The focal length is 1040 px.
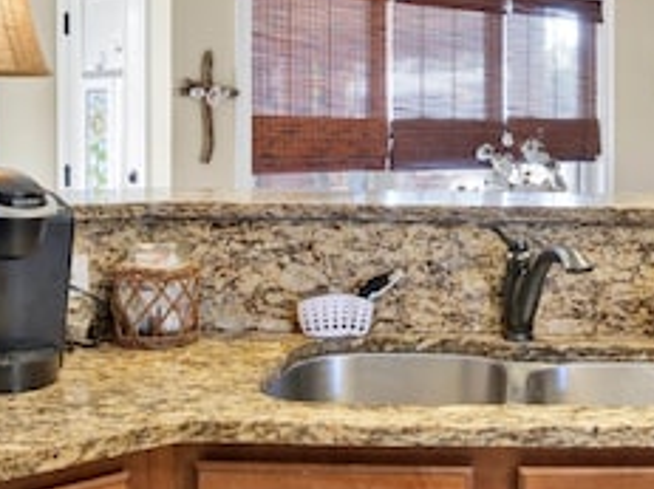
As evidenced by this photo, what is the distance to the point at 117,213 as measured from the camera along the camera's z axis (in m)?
1.98

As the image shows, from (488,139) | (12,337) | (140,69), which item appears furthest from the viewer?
(488,139)

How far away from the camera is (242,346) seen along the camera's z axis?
1904 mm

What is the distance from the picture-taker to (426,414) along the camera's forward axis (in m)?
1.46

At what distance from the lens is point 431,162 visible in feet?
16.3

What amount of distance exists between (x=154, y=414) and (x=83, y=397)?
16cm

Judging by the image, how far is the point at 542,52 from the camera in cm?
534

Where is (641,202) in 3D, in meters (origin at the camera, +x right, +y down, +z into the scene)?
(0.61, -0.08, 1.98)

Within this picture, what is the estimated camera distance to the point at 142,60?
4.26 metres

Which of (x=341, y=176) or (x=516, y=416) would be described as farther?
(x=341, y=176)

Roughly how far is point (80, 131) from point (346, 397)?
128 inches

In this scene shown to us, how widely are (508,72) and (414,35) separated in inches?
26.1

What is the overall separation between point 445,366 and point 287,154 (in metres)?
2.68

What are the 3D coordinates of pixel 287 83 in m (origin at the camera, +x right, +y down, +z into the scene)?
(-0.16, -0.68, 4.43)

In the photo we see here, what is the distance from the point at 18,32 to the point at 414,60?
9.84 ft

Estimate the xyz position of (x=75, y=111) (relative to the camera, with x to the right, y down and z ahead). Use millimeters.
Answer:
(-1108, -609, 4877)

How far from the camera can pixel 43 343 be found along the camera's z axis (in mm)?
1707

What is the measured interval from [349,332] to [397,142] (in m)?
2.97

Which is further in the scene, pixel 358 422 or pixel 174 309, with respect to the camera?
pixel 174 309

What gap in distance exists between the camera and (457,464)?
1.42 m

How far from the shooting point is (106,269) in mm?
1979

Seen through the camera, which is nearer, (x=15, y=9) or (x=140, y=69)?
(x=15, y=9)

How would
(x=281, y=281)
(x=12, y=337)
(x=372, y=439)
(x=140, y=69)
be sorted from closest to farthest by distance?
(x=372, y=439), (x=12, y=337), (x=281, y=281), (x=140, y=69)
